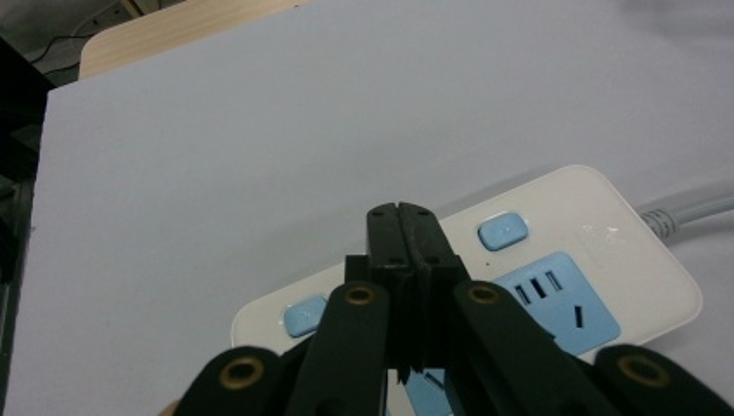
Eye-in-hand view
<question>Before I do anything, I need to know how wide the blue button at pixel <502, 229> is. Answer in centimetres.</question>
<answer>Somewhere near 1.2 centimetres.</answer>
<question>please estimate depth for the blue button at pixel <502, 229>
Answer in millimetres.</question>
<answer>The depth is 148 millimetres.</answer>
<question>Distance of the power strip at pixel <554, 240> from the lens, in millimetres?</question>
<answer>Approximately 145 millimetres.</answer>
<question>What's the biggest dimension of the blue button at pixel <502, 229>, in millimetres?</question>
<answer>Looks like 19 millimetres.</answer>
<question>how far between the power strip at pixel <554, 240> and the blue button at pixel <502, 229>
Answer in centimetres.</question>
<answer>Around 2.0 centimetres, point to point.</answer>
